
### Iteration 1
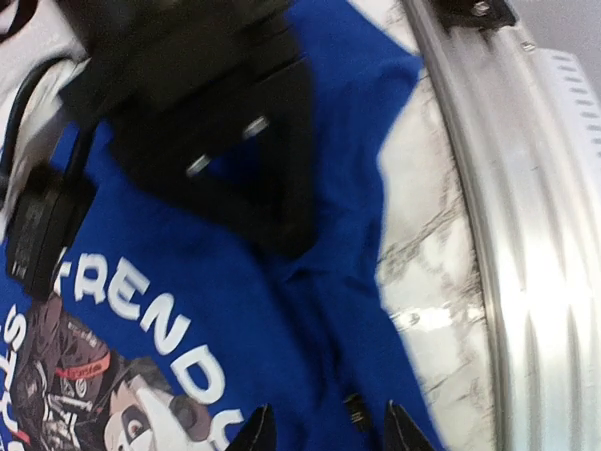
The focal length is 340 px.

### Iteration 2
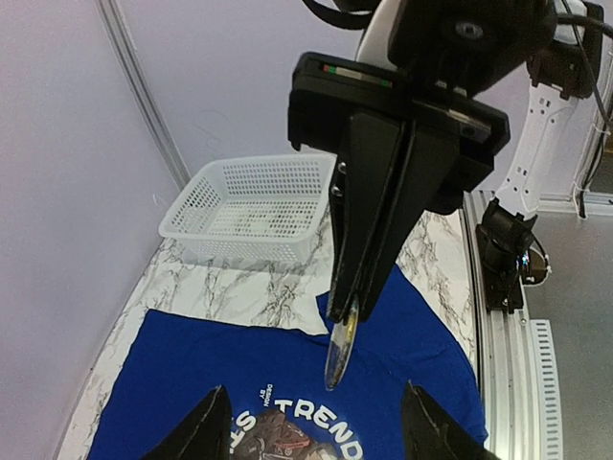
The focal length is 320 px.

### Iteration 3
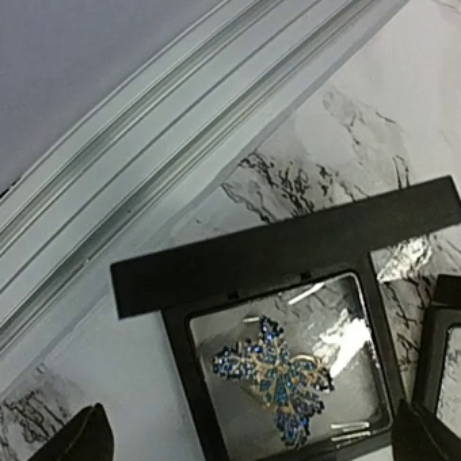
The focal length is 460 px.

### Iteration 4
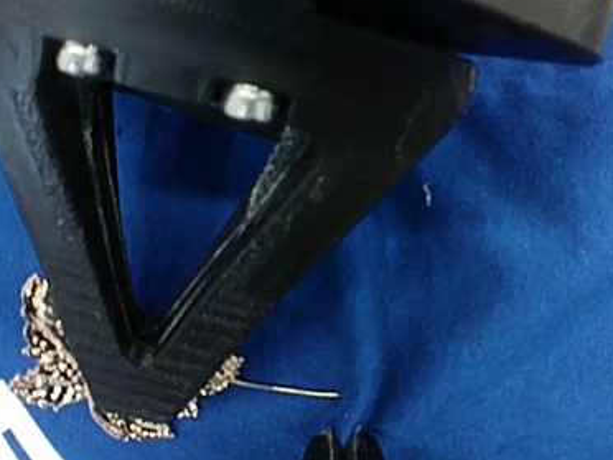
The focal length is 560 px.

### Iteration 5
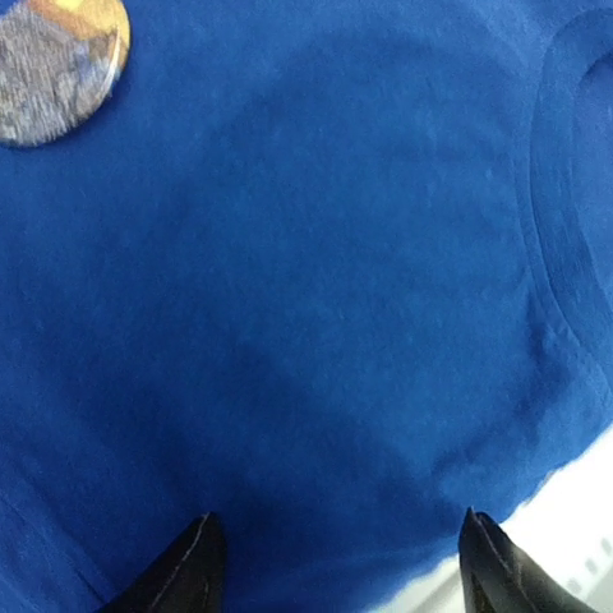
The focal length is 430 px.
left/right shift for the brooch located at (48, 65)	0.07 m to the left
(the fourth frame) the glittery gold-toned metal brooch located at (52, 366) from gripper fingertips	0.06 m
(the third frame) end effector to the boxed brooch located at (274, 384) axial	0.04 m
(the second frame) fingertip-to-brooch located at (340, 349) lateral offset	0.01 m to the right
